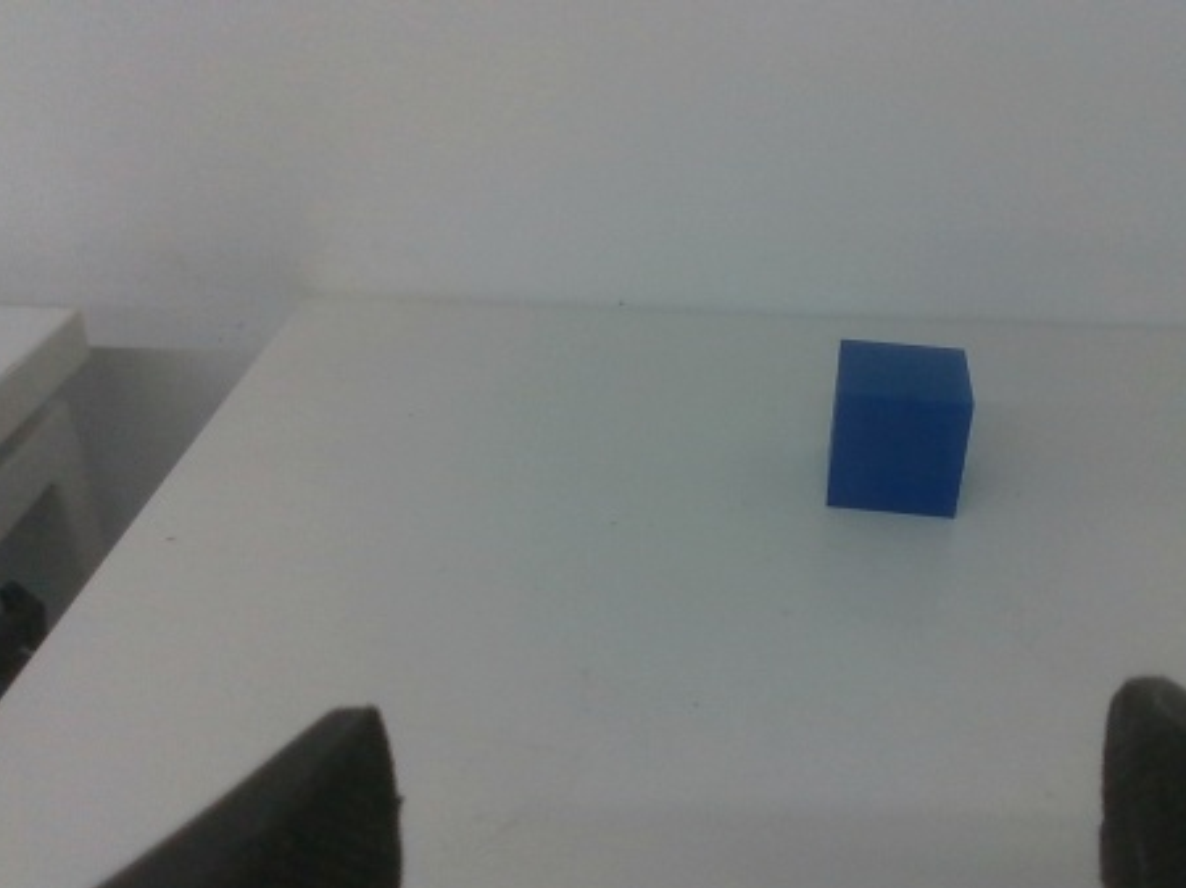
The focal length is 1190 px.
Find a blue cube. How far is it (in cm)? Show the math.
Position in the image: (902, 383)
Edges: (893, 509), (908, 347)
Size in the image = √((908 − 893)² + (509 − 347)²) = 163 px
Actual size ≈ 6.5 cm
Distance from the camera = focal length × actual size ÷ size in the image = 1190 × 6.5 ÷ 163 = 47.5 cm
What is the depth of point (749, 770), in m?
0.35
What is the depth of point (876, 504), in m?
0.47
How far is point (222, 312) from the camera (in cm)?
64.8
